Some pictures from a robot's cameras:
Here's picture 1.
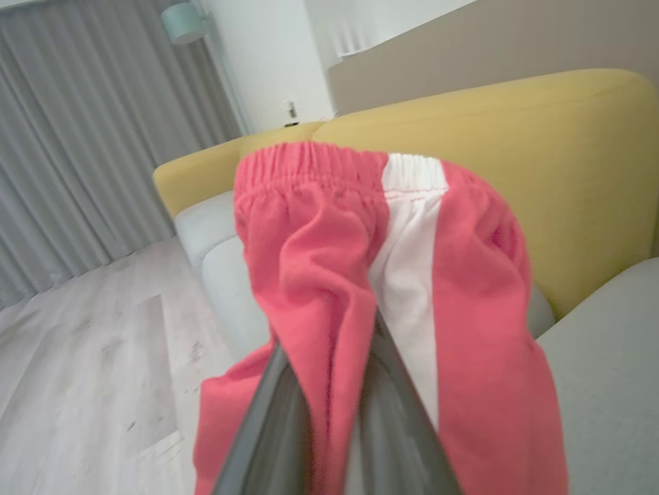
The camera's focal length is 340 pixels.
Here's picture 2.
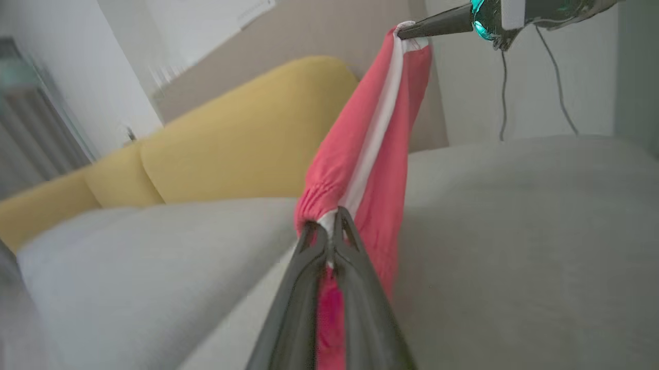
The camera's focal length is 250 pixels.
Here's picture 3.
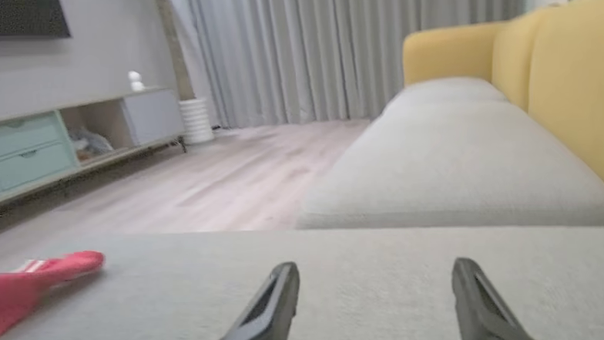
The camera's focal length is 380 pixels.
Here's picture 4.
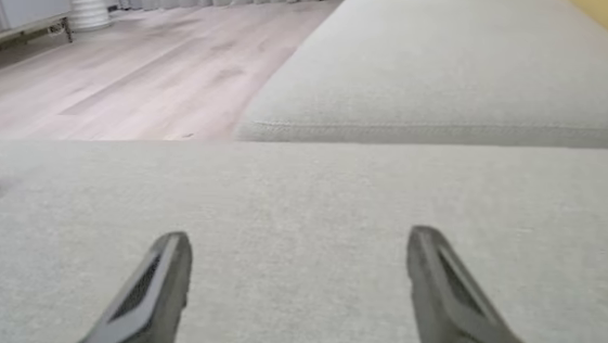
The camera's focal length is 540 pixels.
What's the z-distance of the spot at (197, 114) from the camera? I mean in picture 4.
173.5 centimeters
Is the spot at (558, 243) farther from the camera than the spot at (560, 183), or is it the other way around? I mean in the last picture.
The spot at (560, 183)
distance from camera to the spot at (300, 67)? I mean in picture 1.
180.3 centimeters
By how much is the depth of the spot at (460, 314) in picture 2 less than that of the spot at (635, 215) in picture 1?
44.3 centimeters
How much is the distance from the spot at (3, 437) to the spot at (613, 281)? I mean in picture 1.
197.5 centimeters
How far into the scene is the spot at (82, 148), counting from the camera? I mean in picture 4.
50.9 centimeters
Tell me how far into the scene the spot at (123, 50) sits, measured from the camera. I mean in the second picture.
134.7 centimeters
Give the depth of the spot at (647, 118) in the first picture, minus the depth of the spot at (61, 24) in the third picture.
-213.0 centimeters
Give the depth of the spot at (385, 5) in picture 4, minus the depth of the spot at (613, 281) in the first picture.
57.5 centimeters
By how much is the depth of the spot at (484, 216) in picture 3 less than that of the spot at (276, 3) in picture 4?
312.1 centimeters
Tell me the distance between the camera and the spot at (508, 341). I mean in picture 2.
16.9 centimeters
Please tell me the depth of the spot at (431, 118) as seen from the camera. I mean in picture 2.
76.5 centimeters
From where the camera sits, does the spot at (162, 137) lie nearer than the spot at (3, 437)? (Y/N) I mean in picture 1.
N
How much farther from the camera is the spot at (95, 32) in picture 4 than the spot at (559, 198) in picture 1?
265.9 centimeters
